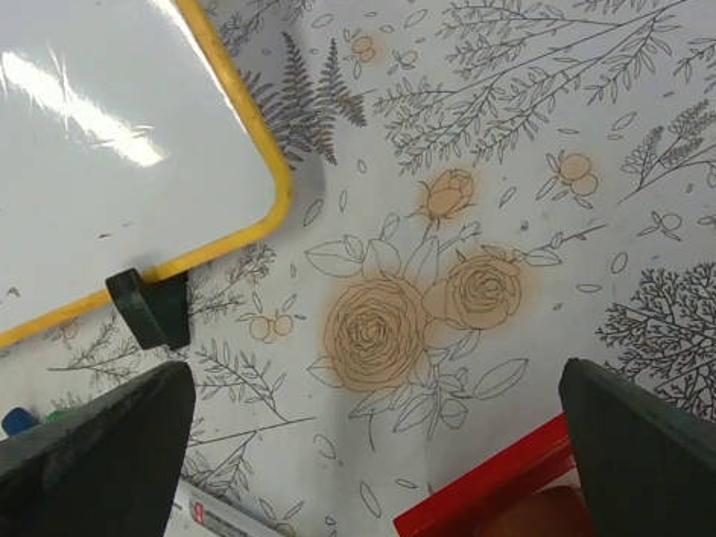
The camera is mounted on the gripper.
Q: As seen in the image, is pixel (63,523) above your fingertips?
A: No.
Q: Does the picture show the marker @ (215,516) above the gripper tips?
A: No.
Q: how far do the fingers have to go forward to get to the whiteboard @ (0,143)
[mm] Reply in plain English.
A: In the gripper's forward direction, the gap from the tips to the whiteboard @ (0,143) measures 111 mm.
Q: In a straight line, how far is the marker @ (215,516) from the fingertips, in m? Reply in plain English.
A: From the fingertips, the distance to the marker @ (215,516) comes to 0.118 m.
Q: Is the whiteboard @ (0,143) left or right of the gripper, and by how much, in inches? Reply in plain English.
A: To be in line with the whiteboard @ (0,143), the fingertips should slide 5.4 in left.
